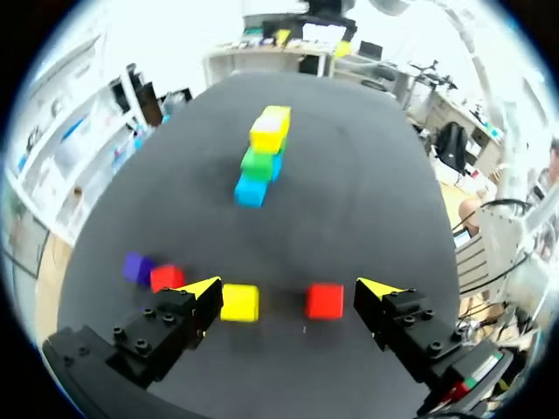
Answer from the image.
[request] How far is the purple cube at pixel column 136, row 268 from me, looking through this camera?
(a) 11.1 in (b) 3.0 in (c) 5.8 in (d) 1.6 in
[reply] c
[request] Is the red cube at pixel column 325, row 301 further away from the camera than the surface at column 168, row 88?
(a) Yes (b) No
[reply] b
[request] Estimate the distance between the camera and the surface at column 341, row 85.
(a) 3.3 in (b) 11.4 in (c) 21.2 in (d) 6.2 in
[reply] c
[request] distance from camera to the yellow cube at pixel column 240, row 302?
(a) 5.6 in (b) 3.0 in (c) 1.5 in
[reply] a
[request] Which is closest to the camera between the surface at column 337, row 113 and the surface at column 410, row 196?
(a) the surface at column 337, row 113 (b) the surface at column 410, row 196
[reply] b
